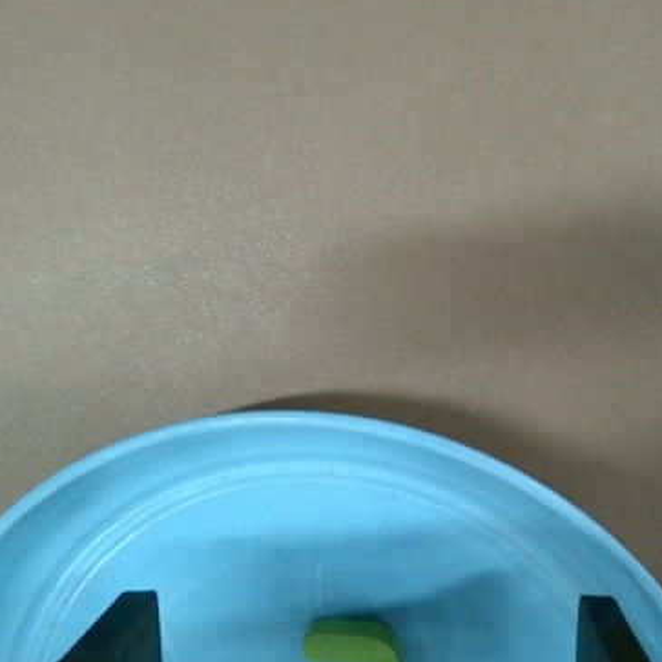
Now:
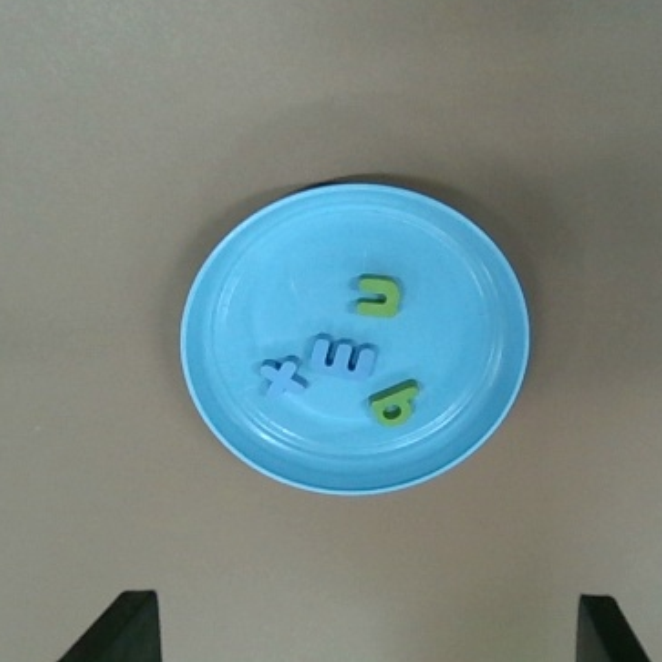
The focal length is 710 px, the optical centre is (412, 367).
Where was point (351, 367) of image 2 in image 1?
out of view
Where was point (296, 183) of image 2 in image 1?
[166, 422]
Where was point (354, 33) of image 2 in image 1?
[262, 102]
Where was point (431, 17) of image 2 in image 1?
[422, 50]
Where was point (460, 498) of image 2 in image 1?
out of view
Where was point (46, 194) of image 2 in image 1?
out of view
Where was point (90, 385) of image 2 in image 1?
out of view
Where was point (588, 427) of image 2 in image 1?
out of view
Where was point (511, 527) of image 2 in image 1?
out of view
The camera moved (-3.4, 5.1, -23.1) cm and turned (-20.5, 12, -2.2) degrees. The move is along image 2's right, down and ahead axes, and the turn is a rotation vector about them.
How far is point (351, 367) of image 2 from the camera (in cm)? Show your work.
In image 1: out of view, so can't triangulate
Estimated depth ≈ 43.3 cm
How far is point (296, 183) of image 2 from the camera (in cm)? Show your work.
In image 1: (166, 422)
Lens distortion: small
With the camera's turn undone = (166, 422) rotated by (20.5, -12, 2.2) degrees = (-30, 139)
Parallax in x = -30 - 296 = -326 px
Pixels from centre = -30 - 412 = -442 px
Depth = (focal length × move right - pixels from centre × move ahead) / parallax = (710 × (-3.4) - (-442) × (-23.1)) / (-326) = (-2414 - 10210.2) / (-326) = -12624.2 / (-326) = 38.7 cm
